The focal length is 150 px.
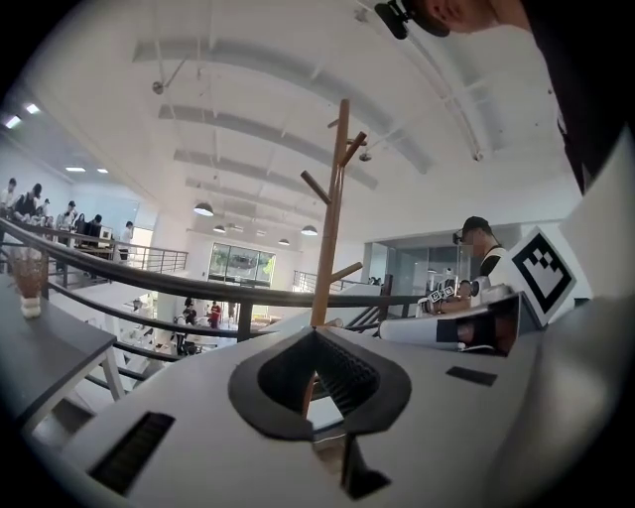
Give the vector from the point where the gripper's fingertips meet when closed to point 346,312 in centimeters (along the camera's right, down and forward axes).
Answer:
(61.4, 109.0, 274.0)

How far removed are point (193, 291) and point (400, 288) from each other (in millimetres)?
5715

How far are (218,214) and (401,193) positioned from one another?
6419mm

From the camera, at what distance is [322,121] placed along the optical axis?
2.218 metres

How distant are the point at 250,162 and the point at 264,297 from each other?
4.143 m

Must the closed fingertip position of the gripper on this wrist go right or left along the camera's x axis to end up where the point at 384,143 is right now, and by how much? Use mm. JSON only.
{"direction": "right", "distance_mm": 1303}

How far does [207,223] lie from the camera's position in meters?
5.234

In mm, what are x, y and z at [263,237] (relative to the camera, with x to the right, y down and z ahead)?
(-2256, -751, 6252)

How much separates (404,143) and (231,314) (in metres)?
6.991

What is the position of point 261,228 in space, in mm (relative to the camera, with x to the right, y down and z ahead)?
(-2336, -1136, 6197)

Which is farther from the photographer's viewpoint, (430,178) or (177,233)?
(177,233)

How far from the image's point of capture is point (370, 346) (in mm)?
66

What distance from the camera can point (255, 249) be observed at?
6.147 metres

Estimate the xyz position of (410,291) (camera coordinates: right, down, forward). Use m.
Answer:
(3.253, 1.250, 4.579)

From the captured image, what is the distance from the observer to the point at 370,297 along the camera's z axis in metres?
1.033

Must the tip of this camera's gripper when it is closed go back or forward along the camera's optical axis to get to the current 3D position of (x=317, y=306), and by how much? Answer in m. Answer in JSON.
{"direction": "forward", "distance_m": 0.189}

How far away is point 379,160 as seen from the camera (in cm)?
283.7

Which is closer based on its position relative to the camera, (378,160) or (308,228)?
(378,160)

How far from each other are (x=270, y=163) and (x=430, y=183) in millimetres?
3912

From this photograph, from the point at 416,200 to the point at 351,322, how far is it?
3080mm

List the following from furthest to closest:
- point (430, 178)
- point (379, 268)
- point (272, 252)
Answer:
point (272, 252) → point (379, 268) → point (430, 178)

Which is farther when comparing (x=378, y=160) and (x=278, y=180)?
(x=278, y=180)

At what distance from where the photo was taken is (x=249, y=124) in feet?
7.661

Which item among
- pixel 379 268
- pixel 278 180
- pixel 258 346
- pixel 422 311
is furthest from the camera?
pixel 379 268

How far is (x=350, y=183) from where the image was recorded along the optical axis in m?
3.802

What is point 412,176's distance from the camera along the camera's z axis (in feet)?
9.891

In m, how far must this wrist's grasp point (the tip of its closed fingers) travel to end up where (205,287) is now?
0.668
